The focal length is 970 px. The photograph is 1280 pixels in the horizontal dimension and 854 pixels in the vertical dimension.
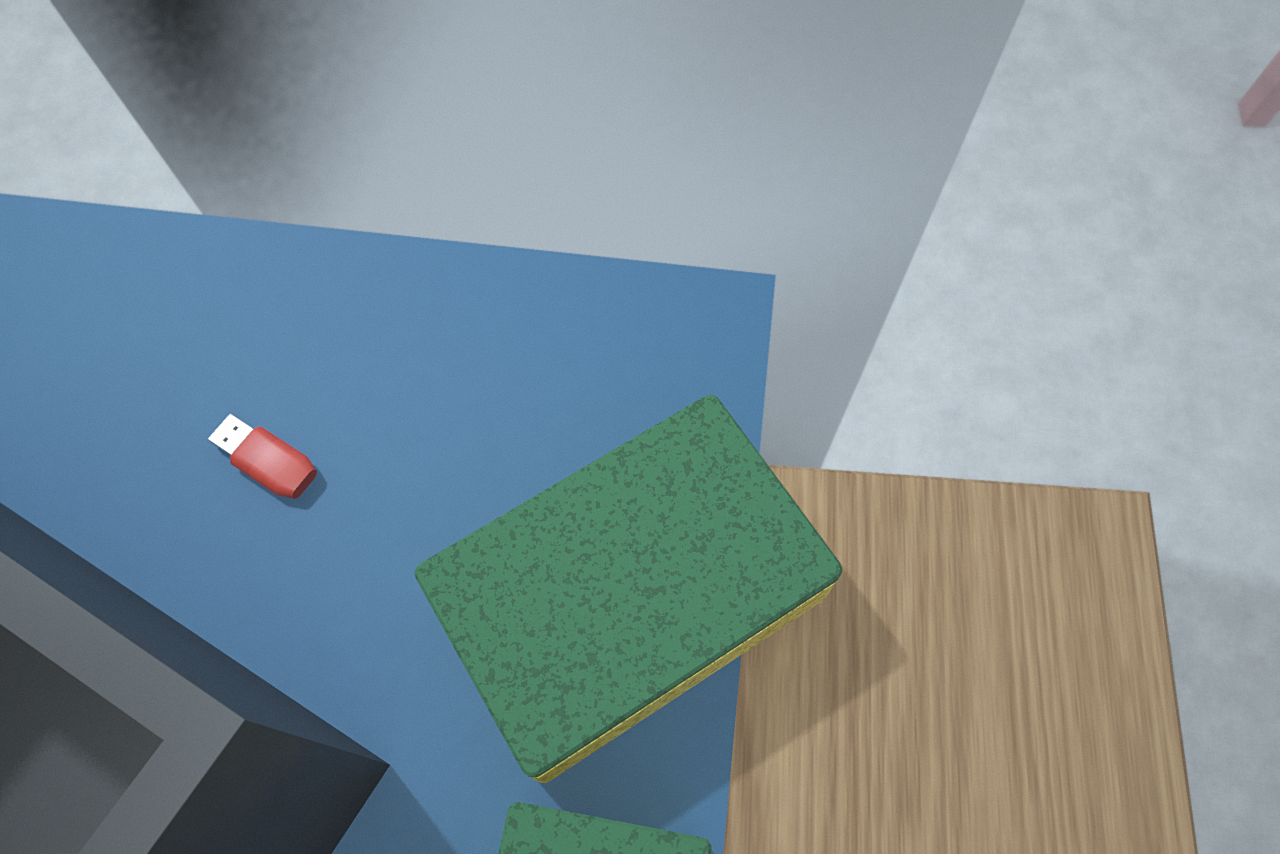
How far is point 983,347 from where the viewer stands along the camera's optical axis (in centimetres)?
138.7

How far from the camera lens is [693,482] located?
1.022ft

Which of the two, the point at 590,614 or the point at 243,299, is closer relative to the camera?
the point at 590,614

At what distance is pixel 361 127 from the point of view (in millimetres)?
702

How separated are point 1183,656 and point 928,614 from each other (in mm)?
1081

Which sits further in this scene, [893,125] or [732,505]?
[893,125]

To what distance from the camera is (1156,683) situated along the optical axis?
1.041 feet

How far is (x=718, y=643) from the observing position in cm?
29.1

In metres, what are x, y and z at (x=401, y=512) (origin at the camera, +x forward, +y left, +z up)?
(0.344, 0.085, -0.030)

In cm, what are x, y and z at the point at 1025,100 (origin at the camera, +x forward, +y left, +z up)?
(156.4, -62.2, 52.7)

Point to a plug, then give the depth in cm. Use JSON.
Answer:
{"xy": [264, 457], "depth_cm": 34.4}

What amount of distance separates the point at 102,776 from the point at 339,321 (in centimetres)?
17.5

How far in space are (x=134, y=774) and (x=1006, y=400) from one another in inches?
49.31

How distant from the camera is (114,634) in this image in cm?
20.7

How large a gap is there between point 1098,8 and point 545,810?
1785 mm

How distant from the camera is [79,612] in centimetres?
20.9

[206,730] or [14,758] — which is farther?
[14,758]

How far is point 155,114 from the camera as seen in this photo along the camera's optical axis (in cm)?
70.7
